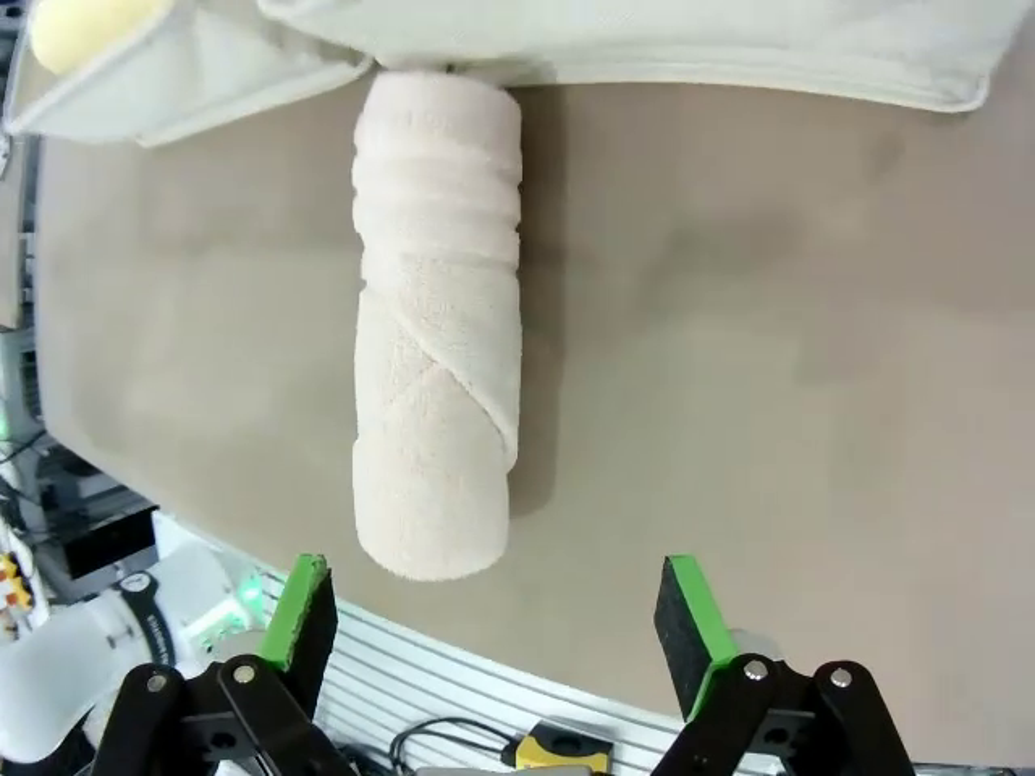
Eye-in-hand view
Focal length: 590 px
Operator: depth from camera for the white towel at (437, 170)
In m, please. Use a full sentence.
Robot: The white towel at (437, 170) appears at a camera distance of 0.208 m.
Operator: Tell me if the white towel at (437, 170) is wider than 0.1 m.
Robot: no
